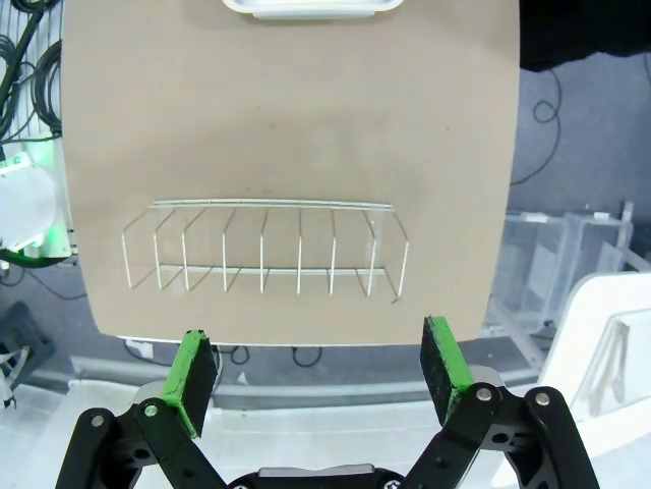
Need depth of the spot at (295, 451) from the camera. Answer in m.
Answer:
1.44
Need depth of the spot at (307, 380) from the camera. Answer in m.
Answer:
1.63
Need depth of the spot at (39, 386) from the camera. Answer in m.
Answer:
1.70
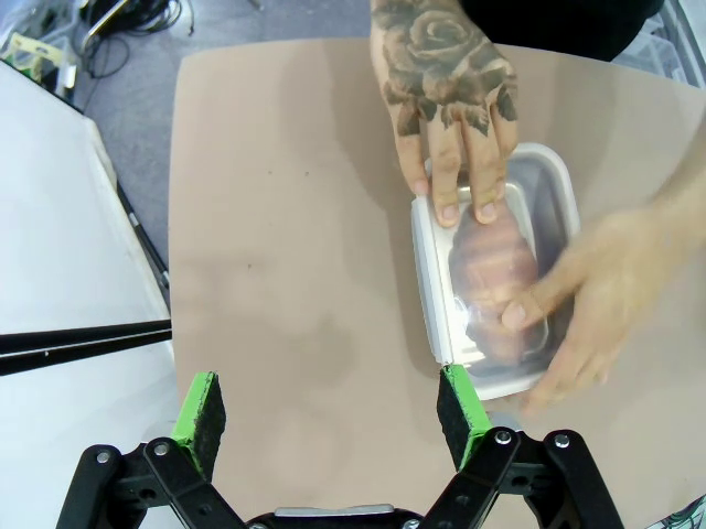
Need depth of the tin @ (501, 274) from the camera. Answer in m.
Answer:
0.30
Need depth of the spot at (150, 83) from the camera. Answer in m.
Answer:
1.26
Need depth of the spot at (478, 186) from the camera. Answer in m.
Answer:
0.27
